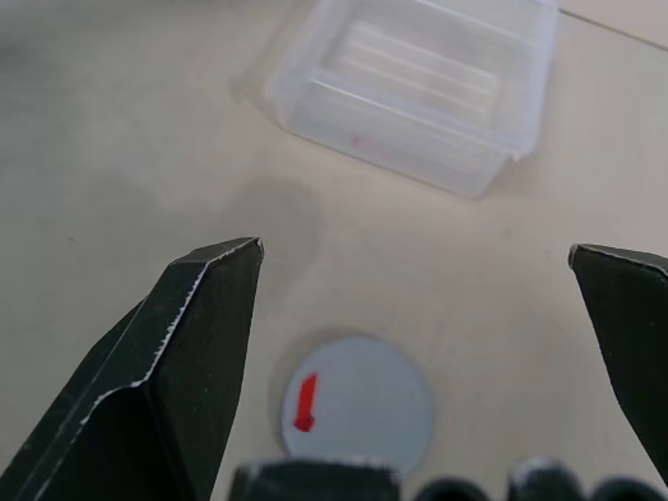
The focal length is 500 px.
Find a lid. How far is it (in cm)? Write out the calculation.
Position in the image: (355, 406)
Edge pixels: (285, 389), (434, 413)
Apparent span = sqrt((434 - 285)^2 + (413 - 389)^2) = 151 px
Actual span ≈ 5.2 cm
Depth = focal length * actual span / apparent span = 500 * 5.2 / 151 = 17.2 cm
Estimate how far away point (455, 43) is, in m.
0.281
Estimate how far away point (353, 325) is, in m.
0.191
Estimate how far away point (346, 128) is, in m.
0.233
